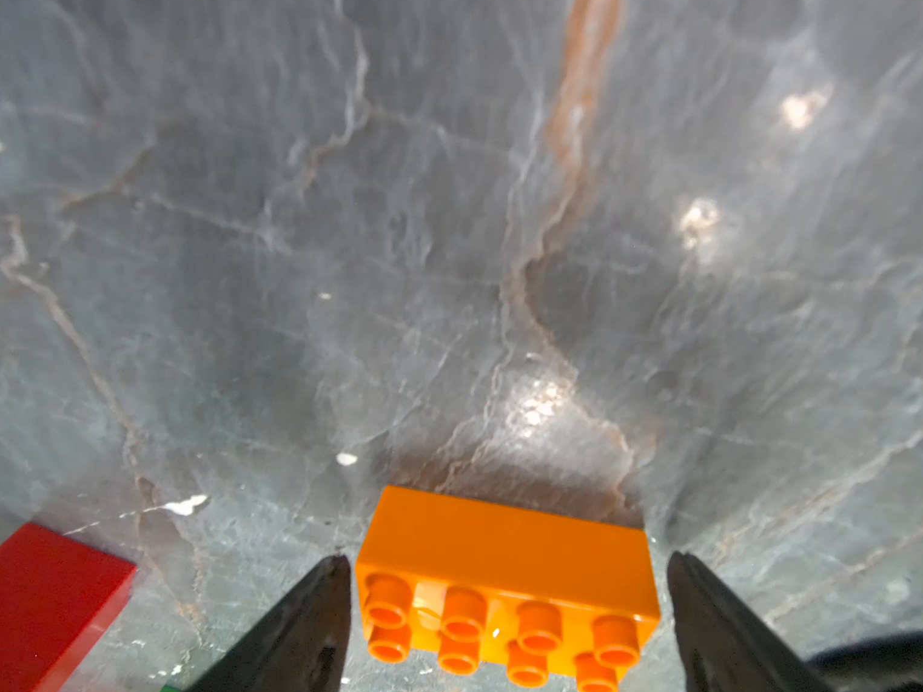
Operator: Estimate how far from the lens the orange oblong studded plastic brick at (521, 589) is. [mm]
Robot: 83 millimetres
